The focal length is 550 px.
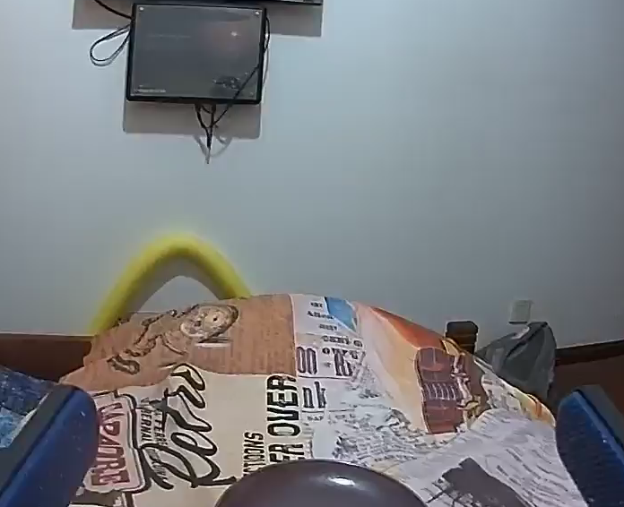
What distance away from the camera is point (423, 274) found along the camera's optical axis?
6.157 ft

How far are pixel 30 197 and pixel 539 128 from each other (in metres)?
1.735

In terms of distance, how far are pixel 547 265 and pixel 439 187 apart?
1.900 feet

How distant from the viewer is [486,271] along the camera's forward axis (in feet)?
6.338

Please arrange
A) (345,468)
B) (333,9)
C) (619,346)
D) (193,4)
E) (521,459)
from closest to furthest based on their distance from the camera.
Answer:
(345,468) < (521,459) < (193,4) < (333,9) < (619,346)

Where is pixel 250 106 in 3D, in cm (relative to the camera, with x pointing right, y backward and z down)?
(-18.6, -161.1, -44.2)

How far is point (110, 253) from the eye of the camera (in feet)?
5.336

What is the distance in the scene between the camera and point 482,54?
67.79 inches

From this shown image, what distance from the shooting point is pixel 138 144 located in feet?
5.147

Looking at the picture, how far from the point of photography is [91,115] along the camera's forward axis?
1.516m

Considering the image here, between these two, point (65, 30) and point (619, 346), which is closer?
point (65, 30)

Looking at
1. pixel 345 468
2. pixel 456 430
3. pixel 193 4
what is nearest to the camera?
pixel 345 468

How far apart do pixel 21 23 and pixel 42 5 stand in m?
0.085

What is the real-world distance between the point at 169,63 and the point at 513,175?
3.993 feet

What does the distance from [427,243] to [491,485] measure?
4.522 feet

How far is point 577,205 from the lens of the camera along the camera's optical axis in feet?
6.412

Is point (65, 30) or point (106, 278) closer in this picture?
point (65, 30)

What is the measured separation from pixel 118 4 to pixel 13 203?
2.237 feet

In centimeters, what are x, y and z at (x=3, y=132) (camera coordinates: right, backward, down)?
(-94.3, -146.2, -36.0)

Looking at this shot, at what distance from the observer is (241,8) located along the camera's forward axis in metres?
1.460

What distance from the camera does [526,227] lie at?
1925 millimetres

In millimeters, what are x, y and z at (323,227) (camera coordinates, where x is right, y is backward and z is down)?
(36, -1756, -81)

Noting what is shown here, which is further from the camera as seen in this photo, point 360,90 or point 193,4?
point 360,90
